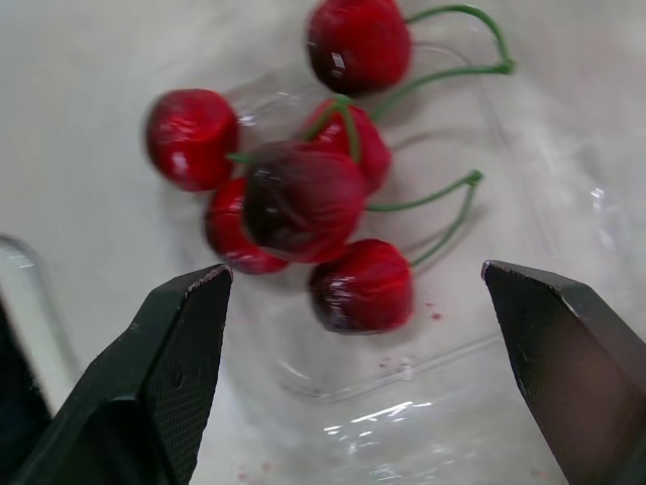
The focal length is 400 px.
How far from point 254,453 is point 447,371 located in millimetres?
82

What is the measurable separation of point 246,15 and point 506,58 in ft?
0.308

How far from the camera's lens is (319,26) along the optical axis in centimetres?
12.0

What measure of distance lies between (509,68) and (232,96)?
0.323ft

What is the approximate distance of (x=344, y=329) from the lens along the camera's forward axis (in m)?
0.129

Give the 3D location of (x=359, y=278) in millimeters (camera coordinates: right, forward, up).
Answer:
(11, 121, -10)

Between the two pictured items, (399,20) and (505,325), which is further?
(399,20)

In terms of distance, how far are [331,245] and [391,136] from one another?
0.180 ft

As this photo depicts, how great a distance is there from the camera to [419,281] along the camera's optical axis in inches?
5.67

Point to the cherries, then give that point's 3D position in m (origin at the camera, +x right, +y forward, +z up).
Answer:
(302, 197), at (-0.005, 0.094, 0.011)

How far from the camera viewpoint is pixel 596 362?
63mm

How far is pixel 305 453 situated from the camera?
0.502 ft

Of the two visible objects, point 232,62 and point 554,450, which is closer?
point 554,450

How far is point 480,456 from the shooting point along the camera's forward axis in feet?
0.474

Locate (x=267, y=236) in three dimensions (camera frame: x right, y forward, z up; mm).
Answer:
(-14, 98, 2)

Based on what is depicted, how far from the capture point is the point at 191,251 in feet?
0.497

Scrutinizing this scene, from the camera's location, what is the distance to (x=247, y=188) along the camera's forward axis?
9.9 centimetres
